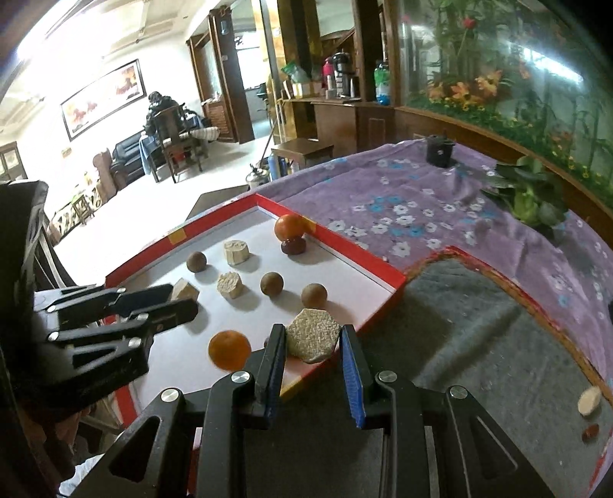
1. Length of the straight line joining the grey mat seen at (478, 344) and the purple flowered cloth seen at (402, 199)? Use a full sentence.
distance from the grey mat seen at (478, 344) to the purple flowered cloth seen at (402, 199) is roughly 25.3cm
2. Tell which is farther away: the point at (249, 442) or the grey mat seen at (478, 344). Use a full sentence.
Comparing how far the point at (249, 442) and the grey mat seen at (478, 344) are from the camera, the farther is the grey mat seen at (478, 344).
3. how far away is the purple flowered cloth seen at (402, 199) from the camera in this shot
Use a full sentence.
The depth of the purple flowered cloth seen at (402, 199) is 34.3cm.
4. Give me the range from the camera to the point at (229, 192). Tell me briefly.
From the lens, the point at (229, 192) is about 102.1cm away.
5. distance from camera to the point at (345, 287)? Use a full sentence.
Relative to the camera, the point at (345, 287) sits at a depth of 22.9cm.
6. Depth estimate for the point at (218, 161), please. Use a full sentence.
Looking through the camera, the point at (218, 161) is about 279.5cm away.
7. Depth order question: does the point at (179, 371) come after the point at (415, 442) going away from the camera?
Yes.
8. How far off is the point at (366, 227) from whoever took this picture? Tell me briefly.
The camera is separated from the point at (366, 227) by 30.4cm.
